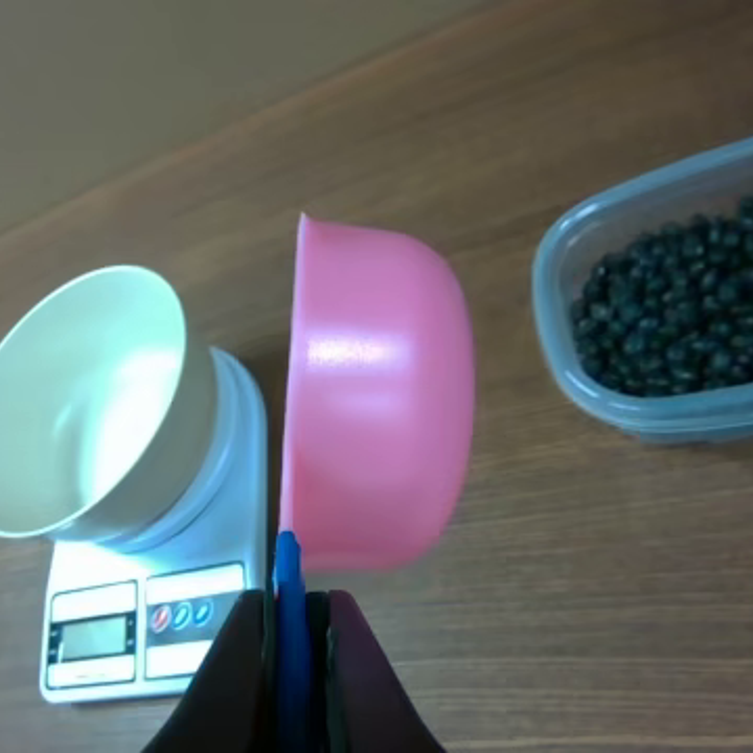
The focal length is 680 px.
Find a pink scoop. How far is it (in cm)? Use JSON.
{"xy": [377, 440], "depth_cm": 10.2}
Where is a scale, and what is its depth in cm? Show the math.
Location: (145, 586)
Edge pixels: (50, 702), (266, 438)
Apparent span = √((266 - 50)² + (702 - 438)²) = 341 px
True span ≈ 19.7 cm
Depth = focal length × true span / apparent span = 680 × 19.7 / 341 = 39.3 cm
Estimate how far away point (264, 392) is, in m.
0.442
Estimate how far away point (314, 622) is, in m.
0.086
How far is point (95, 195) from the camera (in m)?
0.667
